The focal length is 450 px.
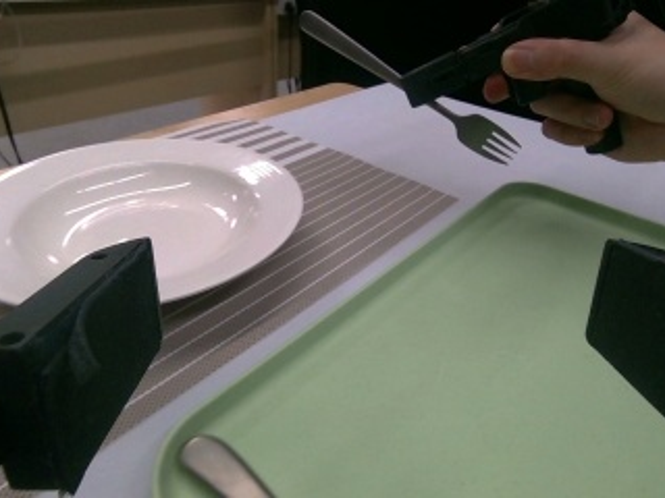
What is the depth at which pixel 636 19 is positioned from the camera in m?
0.276

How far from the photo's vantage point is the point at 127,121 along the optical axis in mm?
1806

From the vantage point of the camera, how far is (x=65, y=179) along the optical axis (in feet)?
1.064

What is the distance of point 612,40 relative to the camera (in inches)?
10.61

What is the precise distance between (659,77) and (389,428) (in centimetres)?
25.2

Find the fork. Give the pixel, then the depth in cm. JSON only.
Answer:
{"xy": [481, 131], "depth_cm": 32.3}

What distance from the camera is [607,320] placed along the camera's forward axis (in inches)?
3.65

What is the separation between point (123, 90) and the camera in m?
1.516

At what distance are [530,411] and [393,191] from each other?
0.231 metres

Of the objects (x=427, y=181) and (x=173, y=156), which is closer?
(x=173, y=156)

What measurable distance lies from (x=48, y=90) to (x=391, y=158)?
4.368ft

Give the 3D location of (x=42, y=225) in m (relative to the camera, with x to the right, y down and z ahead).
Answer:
(-0.192, -0.016, 0.294)

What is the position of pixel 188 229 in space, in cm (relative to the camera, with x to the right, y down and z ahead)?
(-10.3, -1.4, 32.0)

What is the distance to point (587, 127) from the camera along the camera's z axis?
304mm

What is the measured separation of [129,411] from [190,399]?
27 mm

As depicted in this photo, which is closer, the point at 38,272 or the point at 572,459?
the point at 572,459

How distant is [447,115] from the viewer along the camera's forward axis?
326 mm

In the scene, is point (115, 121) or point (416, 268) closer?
point (416, 268)
